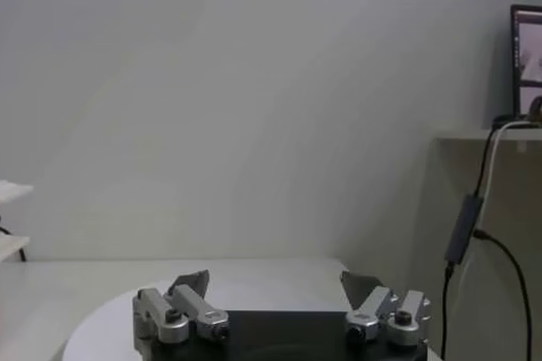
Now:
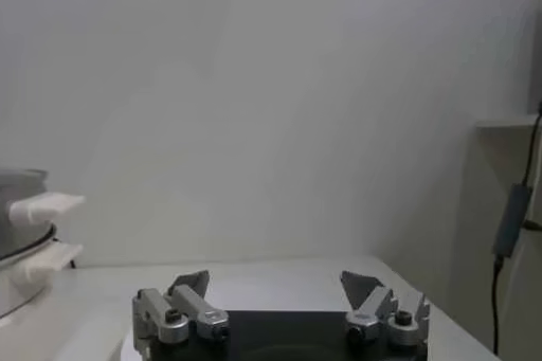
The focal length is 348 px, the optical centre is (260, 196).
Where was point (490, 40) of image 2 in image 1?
[452, 56]
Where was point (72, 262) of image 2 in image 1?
[21, 254]
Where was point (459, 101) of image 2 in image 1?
[422, 112]
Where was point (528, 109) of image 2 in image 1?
[483, 124]
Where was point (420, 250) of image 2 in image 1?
[378, 254]
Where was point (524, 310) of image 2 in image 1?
[471, 314]
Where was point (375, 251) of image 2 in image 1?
[335, 254]
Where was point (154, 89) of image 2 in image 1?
[118, 78]
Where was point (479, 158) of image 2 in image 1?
[437, 168]
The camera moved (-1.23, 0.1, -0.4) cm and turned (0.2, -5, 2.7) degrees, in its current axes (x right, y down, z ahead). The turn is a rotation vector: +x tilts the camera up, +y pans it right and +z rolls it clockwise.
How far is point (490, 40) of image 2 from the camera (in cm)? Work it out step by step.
Match in image 1: (452, 56)
Lens distortion: small
Without the rotation = (452, 56) rotated by (-0.2, 5, -2.7) degrees = (486, 40)
Shift in x = 486 - 490 = -4 px, too small to triangulate
Depth ≈ 70.1 cm
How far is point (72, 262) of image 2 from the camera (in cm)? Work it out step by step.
Match in image 1: (21, 254)
Lens distortion: small
Without the rotation = (21, 254) rotated by (-0.2, 5, -2.7) degrees = (66, 262)
Shift in x = 66 - 72 = -6 px, too small to triangulate
Depth ≈ 71.6 cm
